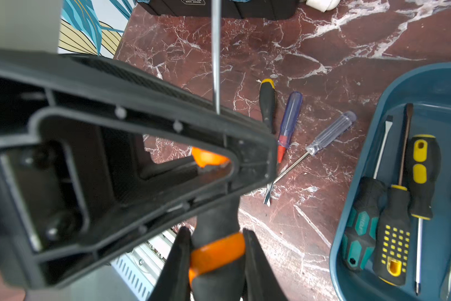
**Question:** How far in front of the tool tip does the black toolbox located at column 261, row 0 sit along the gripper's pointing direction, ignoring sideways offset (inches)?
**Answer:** 11.4 in

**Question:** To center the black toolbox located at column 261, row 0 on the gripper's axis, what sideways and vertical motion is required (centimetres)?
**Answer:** right 6.3 cm / up 13.3 cm

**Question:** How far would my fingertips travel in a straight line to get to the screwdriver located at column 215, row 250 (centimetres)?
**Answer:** 2.3 cm

